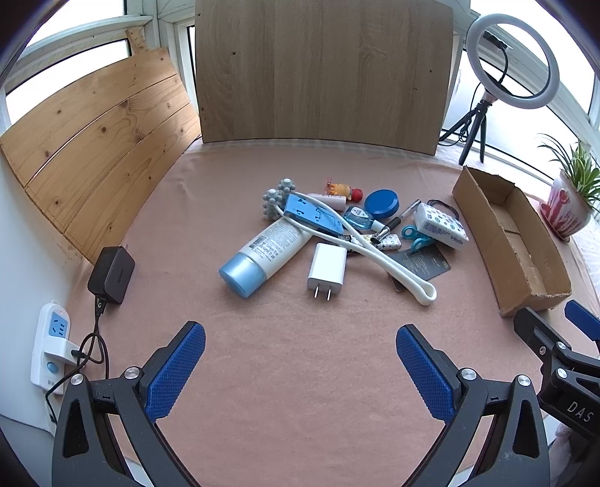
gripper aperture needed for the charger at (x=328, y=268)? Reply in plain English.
The breadth of the charger at (x=328, y=268) is about 0.035 m.
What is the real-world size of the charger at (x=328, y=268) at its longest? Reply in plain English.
Lengthwise, the charger at (x=328, y=268) comes in at around 0.052 m.
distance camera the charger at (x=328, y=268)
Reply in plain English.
The camera sees the charger at (x=328, y=268) at a depth of 0.234 m.
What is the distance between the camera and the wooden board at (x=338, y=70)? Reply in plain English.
Along the camera's viewing axis, the wooden board at (x=338, y=70) is 0.348 m out.
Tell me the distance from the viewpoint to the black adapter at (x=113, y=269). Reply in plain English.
The photo places the black adapter at (x=113, y=269) at a depth of 0.210 m.
